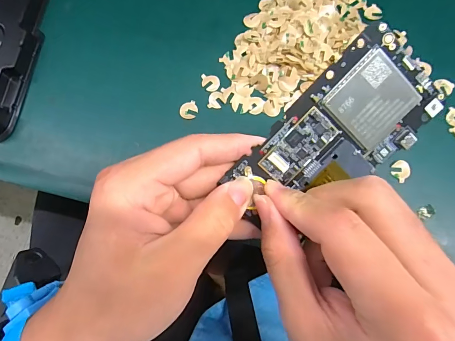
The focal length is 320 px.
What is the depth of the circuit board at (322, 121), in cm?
18.0
